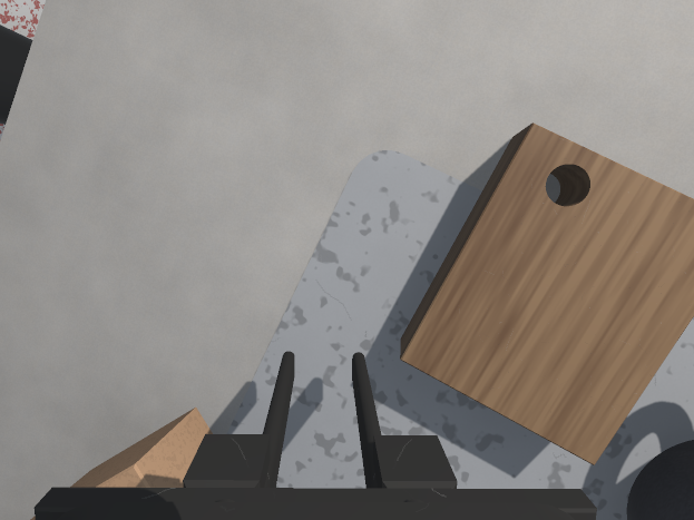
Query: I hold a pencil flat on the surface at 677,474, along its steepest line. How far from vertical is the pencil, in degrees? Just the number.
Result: 9
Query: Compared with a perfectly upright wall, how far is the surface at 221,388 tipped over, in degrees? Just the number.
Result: 90
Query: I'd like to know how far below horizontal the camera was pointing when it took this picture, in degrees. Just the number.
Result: 81
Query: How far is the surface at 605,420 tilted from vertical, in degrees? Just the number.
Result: 90
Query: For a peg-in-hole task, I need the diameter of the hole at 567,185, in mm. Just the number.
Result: 14
